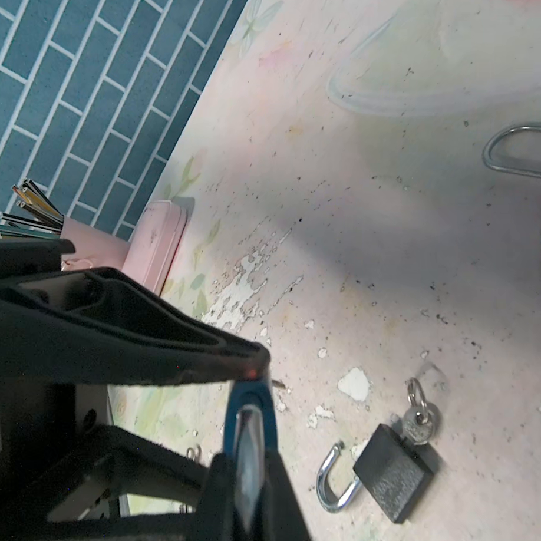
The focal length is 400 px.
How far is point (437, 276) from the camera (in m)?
0.22
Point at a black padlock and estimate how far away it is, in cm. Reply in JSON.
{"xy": [395, 472], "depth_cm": 19.4}
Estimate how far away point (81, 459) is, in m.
0.14
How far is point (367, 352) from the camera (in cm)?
24.2
